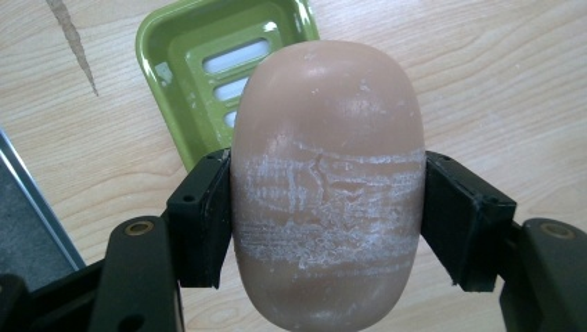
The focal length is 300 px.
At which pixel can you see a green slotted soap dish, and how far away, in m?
(187, 62), 0.179 m

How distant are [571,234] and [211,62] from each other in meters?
0.178

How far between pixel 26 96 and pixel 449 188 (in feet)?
0.822

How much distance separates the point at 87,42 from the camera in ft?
0.614

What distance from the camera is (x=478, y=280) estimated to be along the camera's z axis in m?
0.070

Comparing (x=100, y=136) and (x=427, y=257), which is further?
(x=427, y=257)

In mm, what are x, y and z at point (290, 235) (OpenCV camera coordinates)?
(-1, 17, 73)

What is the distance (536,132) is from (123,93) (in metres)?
0.276

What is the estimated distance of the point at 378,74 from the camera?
0.237 ft

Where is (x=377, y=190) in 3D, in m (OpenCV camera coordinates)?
(0.020, 0.006, 0.071)

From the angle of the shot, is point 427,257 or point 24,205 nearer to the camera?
point 427,257

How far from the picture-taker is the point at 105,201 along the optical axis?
0.213 meters

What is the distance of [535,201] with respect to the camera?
0.700 feet

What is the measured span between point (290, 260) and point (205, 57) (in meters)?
0.147

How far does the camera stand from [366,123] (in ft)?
0.228

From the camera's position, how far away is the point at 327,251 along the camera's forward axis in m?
0.073

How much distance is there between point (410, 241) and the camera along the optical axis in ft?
0.253

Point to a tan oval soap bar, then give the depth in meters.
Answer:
(327, 187), 0.070 meters

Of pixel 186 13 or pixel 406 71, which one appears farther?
pixel 406 71
